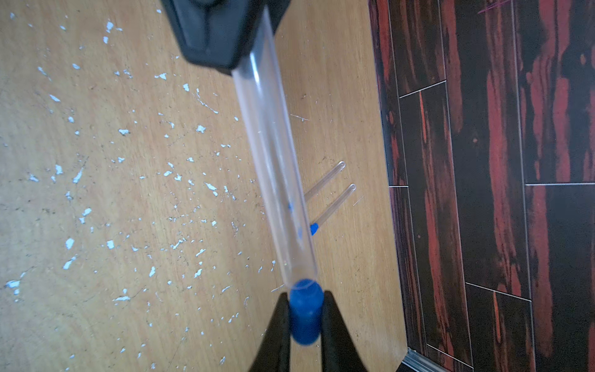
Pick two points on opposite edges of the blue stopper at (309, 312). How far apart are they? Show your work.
Physical span ≈ 1.2 cm
Edge pixels: (290, 311), (321, 313)
Span in pixels = √((321 − 290)² + (313 − 311)²) = 31 px
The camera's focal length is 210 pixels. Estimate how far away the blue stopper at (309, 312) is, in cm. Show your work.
Distance from the camera = focal length × physical span ÷ span in pixels = 210 × 1.2 ÷ 31 = 8.1 cm
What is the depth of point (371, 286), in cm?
52.6
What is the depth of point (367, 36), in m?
0.553
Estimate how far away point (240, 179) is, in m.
0.314
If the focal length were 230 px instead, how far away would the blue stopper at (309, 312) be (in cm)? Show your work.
Distance from the camera = focal length × physical span ÷ span in pixels = 230 × 1.2 ÷ 31 = 8.9 cm
